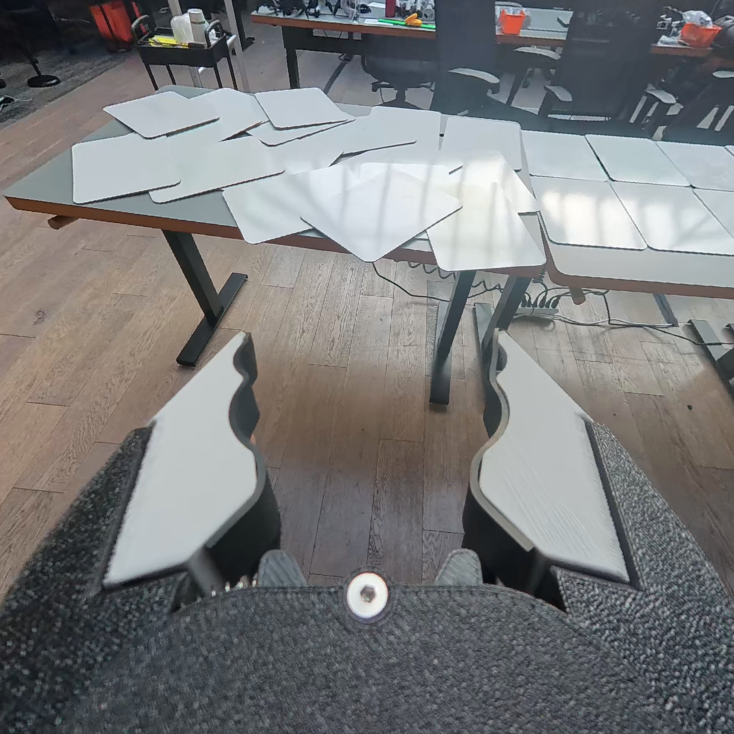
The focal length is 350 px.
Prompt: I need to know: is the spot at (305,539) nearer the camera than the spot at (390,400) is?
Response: yes

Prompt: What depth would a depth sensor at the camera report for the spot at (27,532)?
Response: 1.10 m

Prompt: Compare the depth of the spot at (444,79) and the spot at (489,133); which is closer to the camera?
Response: the spot at (489,133)

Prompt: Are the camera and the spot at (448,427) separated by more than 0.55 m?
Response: yes

